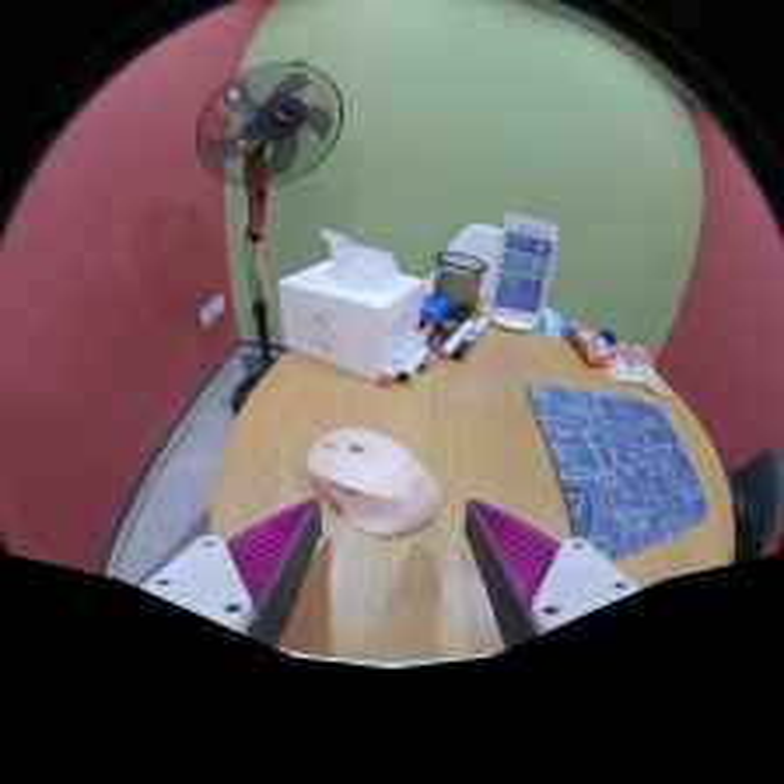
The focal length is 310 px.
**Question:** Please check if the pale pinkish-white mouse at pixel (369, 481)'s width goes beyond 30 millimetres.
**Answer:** Yes.

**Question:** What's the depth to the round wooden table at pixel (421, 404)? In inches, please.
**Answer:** About 13.1 inches from the camera.

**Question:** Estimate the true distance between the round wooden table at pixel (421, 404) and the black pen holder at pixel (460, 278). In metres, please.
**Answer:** Just about 0.236 metres.

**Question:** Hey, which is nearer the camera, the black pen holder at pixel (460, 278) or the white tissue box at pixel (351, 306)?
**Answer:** The white tissue box.

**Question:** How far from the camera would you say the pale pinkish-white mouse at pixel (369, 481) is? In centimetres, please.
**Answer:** 20.5 centimetres or so.

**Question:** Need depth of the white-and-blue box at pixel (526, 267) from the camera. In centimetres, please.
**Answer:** 44.3 centimetres or so.

